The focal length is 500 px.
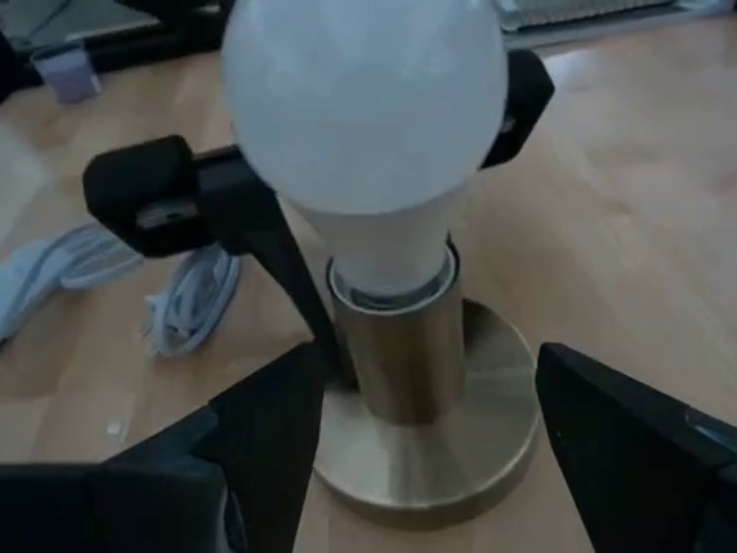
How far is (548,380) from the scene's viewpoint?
0.10 meters

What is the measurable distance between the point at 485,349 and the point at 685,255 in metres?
0.12

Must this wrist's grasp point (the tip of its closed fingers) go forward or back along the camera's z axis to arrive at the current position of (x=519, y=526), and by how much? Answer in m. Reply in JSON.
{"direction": "forward", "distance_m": 0.053}

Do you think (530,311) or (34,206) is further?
(34,206)

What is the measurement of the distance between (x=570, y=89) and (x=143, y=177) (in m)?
0.32

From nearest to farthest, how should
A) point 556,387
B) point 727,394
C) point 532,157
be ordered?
point 556,387, point 727,394, point 532,157

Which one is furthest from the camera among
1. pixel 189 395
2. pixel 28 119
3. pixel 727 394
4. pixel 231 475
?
pixel 28 119

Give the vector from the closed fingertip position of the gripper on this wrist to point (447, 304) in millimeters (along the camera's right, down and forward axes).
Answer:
(10, -11, 44)

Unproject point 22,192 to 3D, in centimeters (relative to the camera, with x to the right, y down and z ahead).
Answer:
(-26.0, -6.3, 38.1)

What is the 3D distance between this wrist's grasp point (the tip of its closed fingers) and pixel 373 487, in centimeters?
8.3

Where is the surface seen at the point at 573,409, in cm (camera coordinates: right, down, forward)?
(3.6, 2.3, 8.7)

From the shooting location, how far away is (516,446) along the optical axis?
0.17 m

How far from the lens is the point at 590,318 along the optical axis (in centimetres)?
21.8

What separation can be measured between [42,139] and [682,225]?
0.50 metres

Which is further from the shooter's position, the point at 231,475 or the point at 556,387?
the point at 556,387

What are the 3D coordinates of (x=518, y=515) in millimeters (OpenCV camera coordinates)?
(50, 80, 164)

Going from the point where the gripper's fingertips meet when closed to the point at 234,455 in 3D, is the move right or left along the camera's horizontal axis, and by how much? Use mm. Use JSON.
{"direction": "left", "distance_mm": 31}

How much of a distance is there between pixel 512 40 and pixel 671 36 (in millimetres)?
131

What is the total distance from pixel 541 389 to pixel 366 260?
0.168 ft

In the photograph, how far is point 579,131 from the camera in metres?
0.33

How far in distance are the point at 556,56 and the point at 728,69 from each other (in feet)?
0.41

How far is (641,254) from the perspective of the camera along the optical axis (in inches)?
9.47

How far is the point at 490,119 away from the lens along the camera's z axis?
9.7 cm

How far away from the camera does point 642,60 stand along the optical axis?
1.267 feet

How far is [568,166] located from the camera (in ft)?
0.99

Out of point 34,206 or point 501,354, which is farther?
point 34,206

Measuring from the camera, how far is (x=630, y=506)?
0.231 feet
